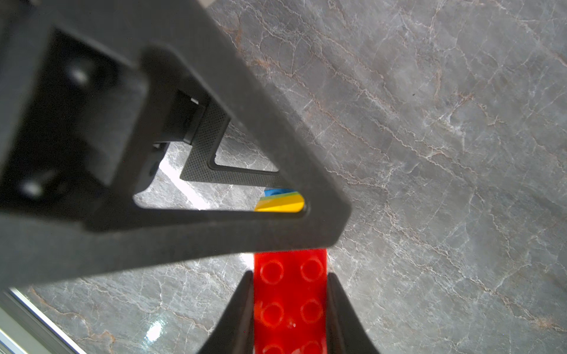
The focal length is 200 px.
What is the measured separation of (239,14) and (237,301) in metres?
0.184

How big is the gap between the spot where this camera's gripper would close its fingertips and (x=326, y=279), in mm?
21

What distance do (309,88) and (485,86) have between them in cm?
14.8

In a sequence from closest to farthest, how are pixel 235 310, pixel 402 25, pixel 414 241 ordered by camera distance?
pixel 235 310 → pixel 402 25 → pixel 414 241

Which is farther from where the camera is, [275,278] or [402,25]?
[402,25]

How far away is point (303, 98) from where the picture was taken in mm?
167

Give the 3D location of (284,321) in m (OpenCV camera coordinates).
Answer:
(-0.002, 0.055, 0.078)

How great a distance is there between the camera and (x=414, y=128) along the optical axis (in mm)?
171

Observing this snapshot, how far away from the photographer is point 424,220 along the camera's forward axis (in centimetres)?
18.1

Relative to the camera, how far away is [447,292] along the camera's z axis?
0.621ft

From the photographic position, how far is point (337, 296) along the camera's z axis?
7.2 centimetres

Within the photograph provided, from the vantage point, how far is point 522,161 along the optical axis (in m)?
0.175

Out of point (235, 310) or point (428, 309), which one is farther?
point (428, 309)

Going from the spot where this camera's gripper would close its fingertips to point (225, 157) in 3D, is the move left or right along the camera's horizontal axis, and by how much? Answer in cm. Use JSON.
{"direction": "left", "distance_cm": 5.5}

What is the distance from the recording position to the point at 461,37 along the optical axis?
162 millimetres

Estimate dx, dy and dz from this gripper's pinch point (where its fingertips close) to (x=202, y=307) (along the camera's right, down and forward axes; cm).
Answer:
(-8.3, 7.0, 9.4)

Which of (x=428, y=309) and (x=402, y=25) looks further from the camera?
(x=428, y=309)

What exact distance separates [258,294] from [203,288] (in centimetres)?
13.9

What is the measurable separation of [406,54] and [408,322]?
229 millimetres

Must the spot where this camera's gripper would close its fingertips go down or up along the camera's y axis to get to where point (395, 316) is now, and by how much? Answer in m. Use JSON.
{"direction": "down", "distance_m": 0.079}

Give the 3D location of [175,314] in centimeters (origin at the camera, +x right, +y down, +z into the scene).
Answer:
(-10.9, 12.8, 19.1)

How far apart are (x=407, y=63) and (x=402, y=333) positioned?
23.3cm

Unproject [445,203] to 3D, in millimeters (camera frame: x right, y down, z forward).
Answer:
(140, 27, 179)

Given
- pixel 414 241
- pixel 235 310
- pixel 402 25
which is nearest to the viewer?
pixel 235 310

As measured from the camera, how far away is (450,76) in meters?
0.166

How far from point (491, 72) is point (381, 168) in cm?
11.6

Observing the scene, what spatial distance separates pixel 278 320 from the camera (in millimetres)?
78
